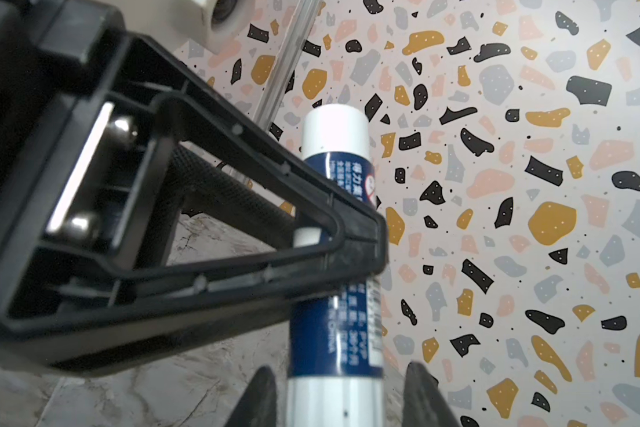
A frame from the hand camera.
* **lens-to-stick @ (335,407) distance:** 3.5 inches
